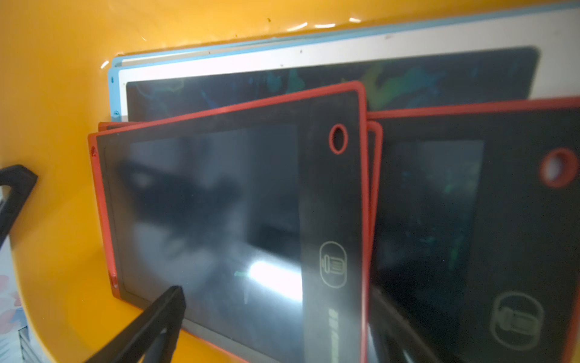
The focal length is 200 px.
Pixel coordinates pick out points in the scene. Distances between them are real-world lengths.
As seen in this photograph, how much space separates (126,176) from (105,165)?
0.027 meters

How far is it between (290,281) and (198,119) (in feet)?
0.318

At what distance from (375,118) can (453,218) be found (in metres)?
0.044

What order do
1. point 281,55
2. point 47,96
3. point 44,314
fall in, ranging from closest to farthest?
point 281,55
point 47,96
point 44,314

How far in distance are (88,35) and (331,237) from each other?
8.11 inches

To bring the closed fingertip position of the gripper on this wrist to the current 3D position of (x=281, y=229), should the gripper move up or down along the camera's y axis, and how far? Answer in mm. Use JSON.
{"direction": "up", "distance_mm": 27}

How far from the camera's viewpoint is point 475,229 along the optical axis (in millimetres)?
71

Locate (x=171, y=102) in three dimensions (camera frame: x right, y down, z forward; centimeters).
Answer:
(-6.8, -4.7, 13.1)

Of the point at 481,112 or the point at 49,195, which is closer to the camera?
the point at 481,112

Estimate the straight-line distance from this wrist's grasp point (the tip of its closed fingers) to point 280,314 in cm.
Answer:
2.4

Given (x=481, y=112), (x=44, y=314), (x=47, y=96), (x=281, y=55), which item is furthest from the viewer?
(x=44, y=314)

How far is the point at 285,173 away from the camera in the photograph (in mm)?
101

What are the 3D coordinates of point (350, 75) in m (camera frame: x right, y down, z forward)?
(0.031, -0.042, 0.086)

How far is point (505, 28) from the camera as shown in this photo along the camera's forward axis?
2.60 inches

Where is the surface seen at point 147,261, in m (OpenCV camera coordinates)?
(-0.097, 0.056, 0.153)

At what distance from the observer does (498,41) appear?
0.065m

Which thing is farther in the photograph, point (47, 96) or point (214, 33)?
point (47, 96)

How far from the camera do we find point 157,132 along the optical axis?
5.19 inches

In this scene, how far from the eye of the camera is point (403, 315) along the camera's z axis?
0.076 metres

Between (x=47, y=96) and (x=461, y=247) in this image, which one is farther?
(x=47, y=96)

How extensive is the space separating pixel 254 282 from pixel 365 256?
6.3 cm

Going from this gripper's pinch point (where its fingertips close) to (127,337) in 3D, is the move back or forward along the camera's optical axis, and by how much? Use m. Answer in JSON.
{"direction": "back", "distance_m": 0.034}

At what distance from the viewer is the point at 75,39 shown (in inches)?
5.63

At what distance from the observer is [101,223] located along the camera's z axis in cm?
17.3

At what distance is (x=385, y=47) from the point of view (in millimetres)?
79

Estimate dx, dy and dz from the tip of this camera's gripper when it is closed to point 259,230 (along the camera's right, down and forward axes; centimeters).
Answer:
(-1.1, -2.6, 1.6)

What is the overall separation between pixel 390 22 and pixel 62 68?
0.688ft
